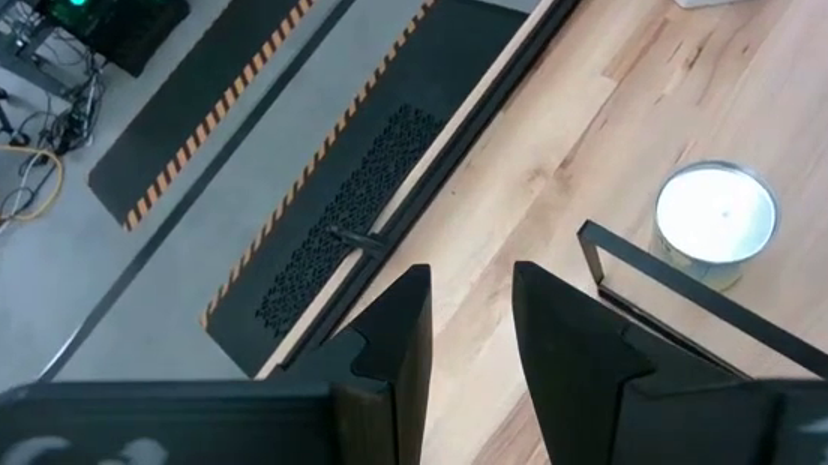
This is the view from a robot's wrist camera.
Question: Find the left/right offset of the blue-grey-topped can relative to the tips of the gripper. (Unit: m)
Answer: right by 0.17 m

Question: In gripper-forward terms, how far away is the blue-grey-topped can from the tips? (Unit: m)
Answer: 0.19 m

